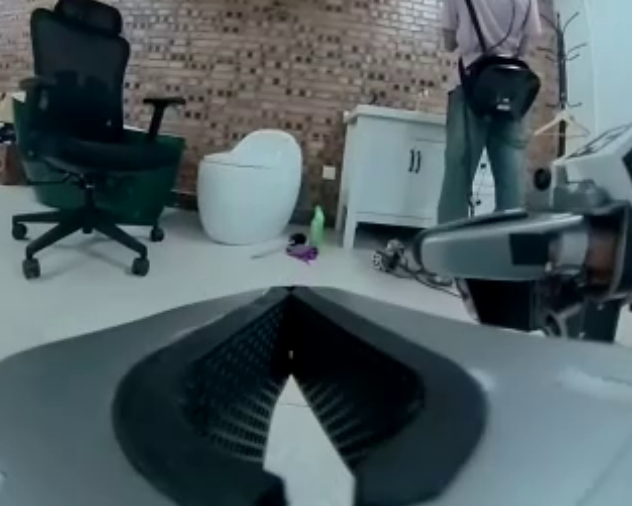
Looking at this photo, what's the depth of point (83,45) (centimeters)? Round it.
around 92 cm

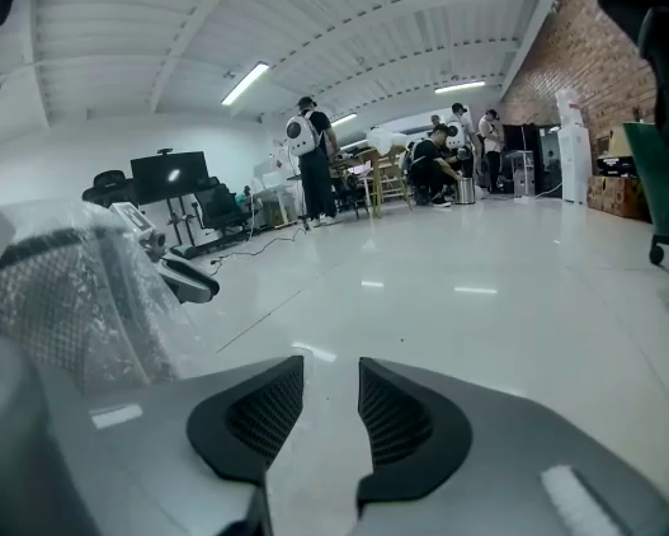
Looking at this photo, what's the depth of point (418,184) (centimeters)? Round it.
around 242 cm

